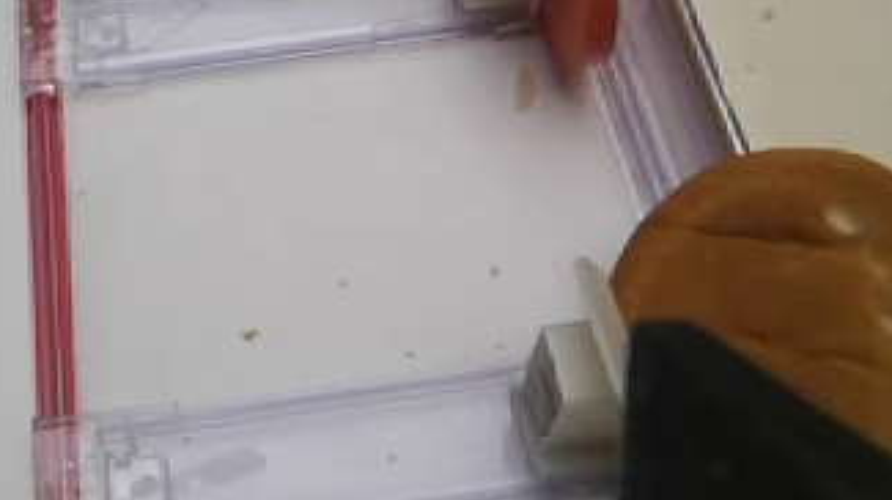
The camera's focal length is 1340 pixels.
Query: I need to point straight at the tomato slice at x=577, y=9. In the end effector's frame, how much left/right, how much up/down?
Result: Right by 3.5in and down by 1.4in
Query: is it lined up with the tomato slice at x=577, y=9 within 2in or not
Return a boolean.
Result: False
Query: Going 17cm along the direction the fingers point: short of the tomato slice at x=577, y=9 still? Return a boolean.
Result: True
